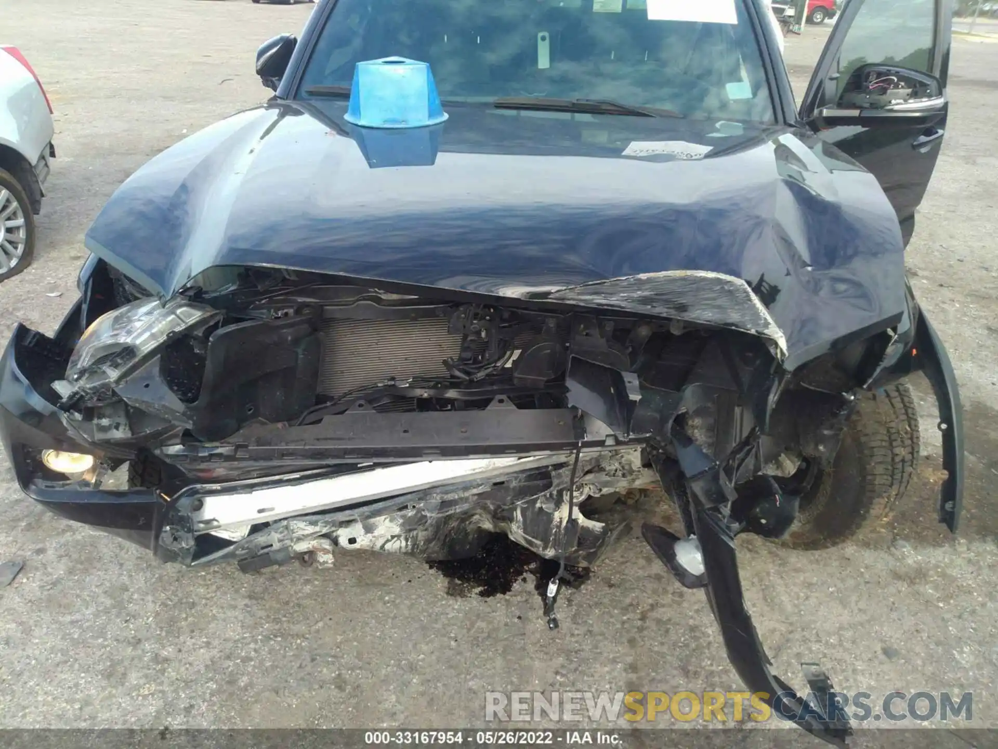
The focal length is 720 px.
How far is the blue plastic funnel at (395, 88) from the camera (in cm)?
242.2
